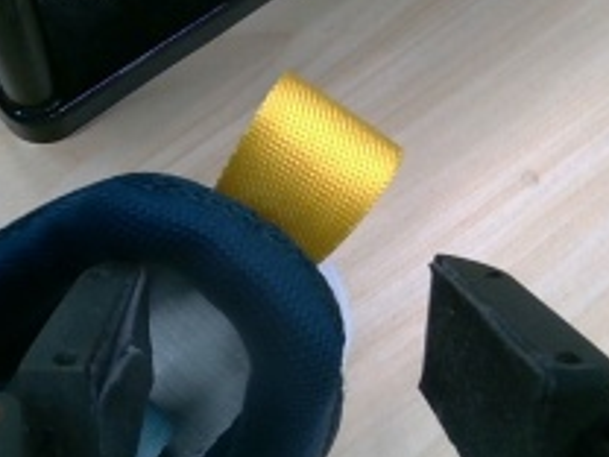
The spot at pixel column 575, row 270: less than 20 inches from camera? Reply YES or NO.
YES

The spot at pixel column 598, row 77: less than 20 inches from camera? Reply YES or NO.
YES

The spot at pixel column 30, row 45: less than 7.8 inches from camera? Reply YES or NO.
YES

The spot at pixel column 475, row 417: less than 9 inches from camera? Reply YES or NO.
YES

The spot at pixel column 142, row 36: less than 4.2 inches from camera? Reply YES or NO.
NO

